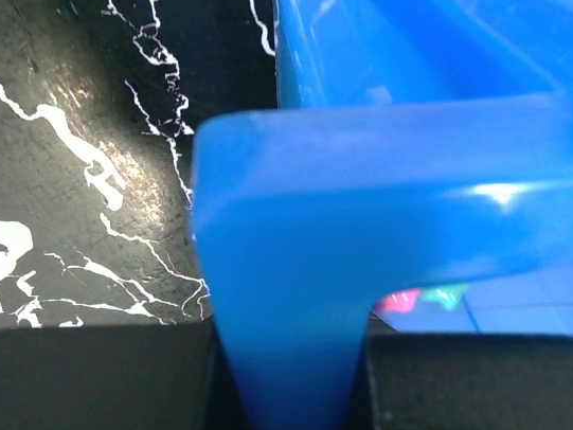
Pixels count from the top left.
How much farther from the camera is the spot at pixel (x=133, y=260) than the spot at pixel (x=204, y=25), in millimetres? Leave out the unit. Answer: 41
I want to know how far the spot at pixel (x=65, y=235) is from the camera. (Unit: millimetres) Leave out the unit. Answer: 191
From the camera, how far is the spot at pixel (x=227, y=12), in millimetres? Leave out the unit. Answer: 167
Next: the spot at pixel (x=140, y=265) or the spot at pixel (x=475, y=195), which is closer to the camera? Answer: spot at pixel (x=475, y=195)
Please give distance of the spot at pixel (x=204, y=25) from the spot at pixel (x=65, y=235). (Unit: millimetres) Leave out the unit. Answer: 112
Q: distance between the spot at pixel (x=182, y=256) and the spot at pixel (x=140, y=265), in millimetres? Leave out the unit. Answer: 21
